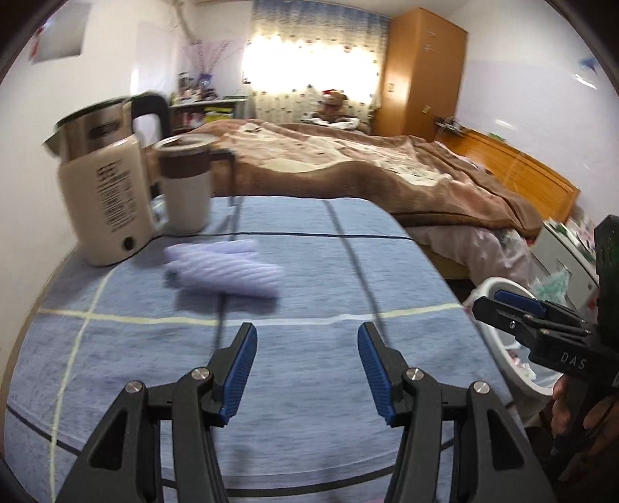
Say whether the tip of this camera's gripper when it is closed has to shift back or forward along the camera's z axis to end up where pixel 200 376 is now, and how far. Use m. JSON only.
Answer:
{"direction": "back", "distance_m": 0.057}

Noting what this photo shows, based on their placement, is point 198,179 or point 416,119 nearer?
point 198,179

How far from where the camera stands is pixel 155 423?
60 millimetres

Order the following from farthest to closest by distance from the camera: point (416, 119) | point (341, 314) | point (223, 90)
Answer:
point (223, 90) > point (416, 119) > point (341, 314)

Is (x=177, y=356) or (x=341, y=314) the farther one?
(x=341, y=314)

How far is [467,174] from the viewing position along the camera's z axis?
110.6 centimetres

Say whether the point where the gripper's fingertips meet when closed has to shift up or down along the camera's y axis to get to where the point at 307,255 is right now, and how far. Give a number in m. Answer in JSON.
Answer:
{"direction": "up", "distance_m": 0.048}

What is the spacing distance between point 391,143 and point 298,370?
1932 millimetres

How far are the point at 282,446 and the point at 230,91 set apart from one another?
9.436ft

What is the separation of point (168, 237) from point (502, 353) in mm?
483

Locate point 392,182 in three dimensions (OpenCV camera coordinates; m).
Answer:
(0.249, -0.241, 0.624)

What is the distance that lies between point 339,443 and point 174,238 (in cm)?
32.4

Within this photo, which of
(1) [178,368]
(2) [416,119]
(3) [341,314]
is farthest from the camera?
(2) [416,119]

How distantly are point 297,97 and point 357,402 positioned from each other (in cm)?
276.9

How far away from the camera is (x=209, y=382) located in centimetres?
7.3

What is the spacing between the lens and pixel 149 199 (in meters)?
0.294

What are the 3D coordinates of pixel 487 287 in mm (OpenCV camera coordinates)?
(291, 34, 299)

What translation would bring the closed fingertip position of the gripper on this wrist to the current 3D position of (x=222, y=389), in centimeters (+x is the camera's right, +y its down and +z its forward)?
(-2.9, 0.8, -6.0)

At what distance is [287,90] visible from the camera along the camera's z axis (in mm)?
2069

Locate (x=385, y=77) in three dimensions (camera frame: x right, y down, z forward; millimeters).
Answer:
(852, -2008, 1841)

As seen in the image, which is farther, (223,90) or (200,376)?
(223,90)

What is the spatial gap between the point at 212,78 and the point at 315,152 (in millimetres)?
2105

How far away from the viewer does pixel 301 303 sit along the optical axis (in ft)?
0.810

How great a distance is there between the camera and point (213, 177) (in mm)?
538

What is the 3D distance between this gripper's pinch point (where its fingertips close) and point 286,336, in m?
0.090

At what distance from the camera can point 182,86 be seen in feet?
5.562

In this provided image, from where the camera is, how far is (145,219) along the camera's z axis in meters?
0.285
